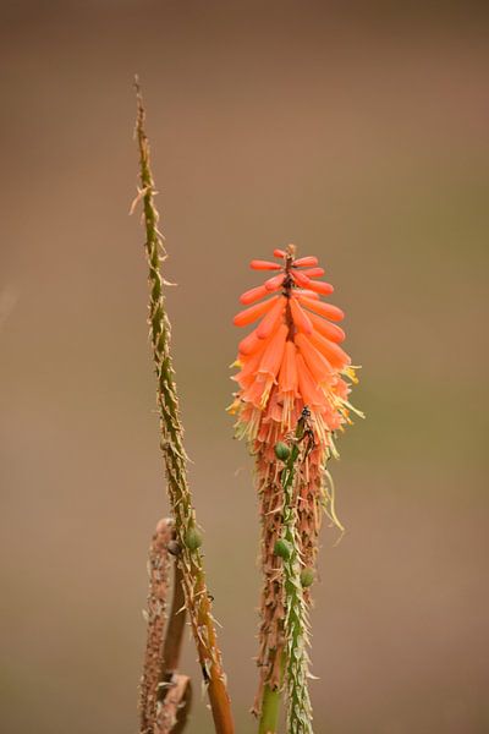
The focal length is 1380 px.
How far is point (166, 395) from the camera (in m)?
0.641
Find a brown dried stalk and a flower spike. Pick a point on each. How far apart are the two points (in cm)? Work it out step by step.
Brown dried stalk: pixel (164, 647), depth ≈ 71.1 cm
Flower spike: pixel (269, 421), depth ≈ 69.4 cm
Difference in the image plane ≈ 12.9 cm
Depth difference = 71.1 − 69.4 = 1.7 cm
Straight-line distance = √(difference in the image plane² + depth difference²) = √(12.9² + 1.7²) = 13.0 cm
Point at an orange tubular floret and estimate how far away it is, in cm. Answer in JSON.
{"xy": [289, 370], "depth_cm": 69.2}
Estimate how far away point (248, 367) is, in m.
0.707
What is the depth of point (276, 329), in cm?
70.2
